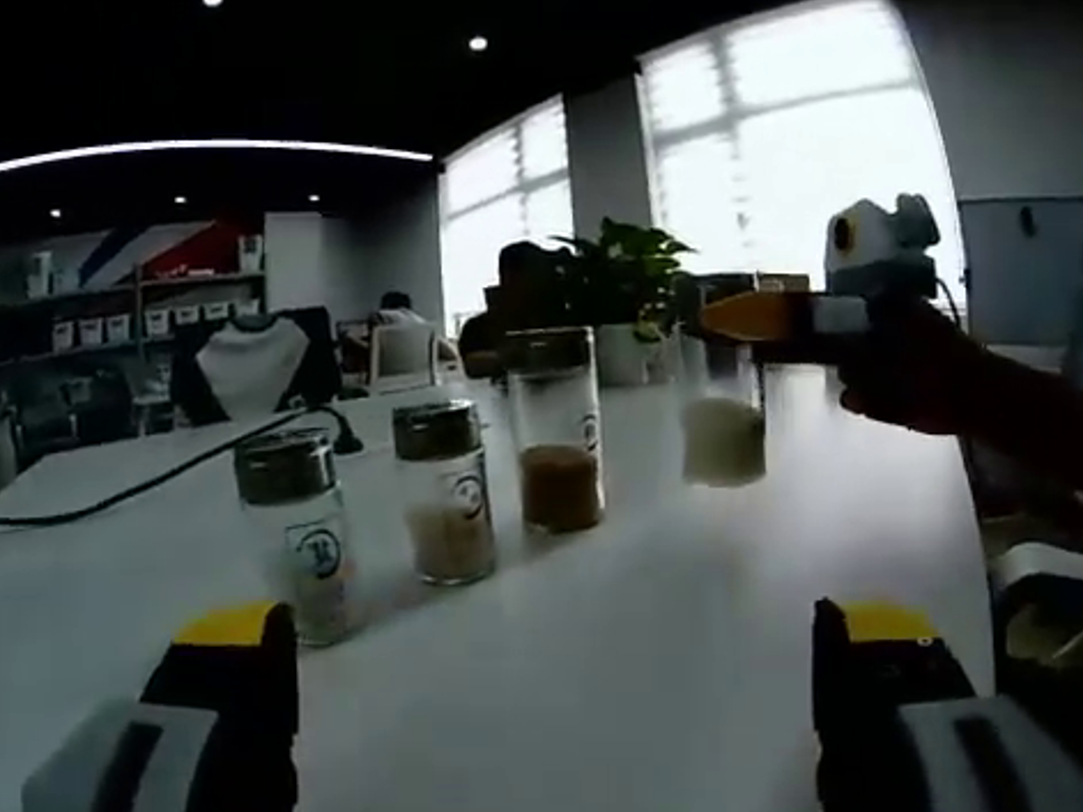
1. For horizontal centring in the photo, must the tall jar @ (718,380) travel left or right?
left
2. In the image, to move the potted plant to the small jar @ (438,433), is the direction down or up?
down
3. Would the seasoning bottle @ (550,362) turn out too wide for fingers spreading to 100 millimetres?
nope
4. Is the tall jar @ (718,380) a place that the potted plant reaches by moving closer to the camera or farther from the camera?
closer
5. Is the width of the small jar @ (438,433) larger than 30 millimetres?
yep
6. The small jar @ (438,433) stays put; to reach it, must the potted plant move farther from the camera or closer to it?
closer
